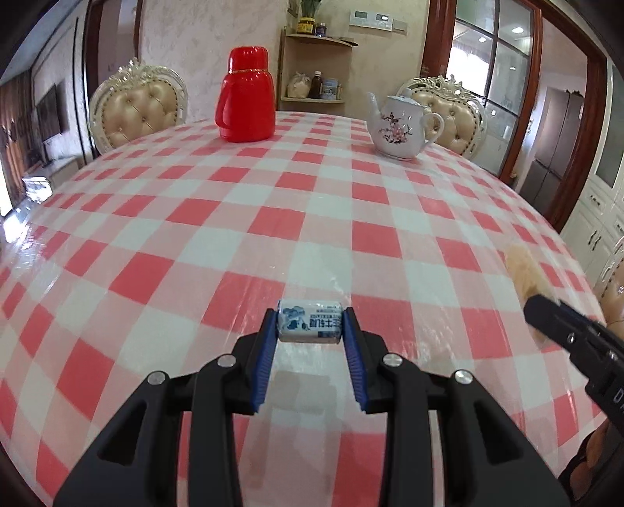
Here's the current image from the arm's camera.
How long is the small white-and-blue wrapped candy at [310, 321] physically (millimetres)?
31 millimetres

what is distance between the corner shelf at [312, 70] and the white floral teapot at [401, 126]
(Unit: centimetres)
95.0 centimetres

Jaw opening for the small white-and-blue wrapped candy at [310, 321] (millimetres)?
22 millimetres

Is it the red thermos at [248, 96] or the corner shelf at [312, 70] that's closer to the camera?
the red thermos

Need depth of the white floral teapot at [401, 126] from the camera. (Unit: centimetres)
42.5 centimetres

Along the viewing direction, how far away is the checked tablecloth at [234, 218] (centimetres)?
26.2 centimetres

